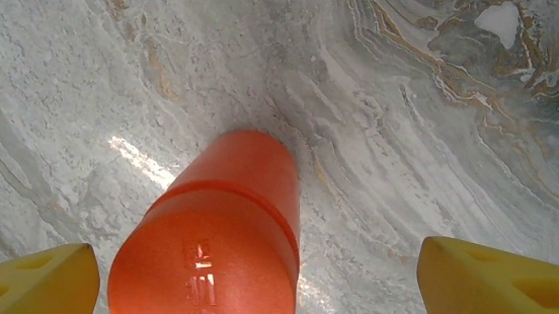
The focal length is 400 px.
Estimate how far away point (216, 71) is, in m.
0.203
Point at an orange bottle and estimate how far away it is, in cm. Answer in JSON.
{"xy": [204, 277], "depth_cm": 10.0}
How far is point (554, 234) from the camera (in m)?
0.198
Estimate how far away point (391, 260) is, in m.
0.208
